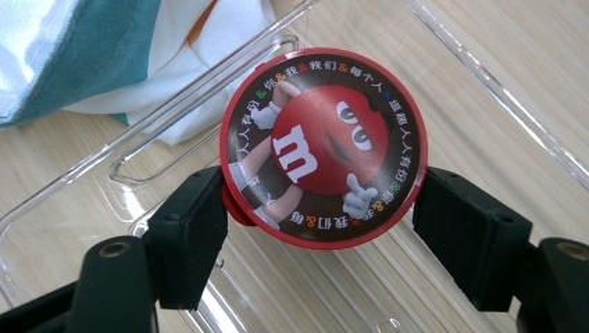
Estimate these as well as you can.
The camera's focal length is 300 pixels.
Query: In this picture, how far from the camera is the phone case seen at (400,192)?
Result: not in frame
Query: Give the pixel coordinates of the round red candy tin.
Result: (322,146)
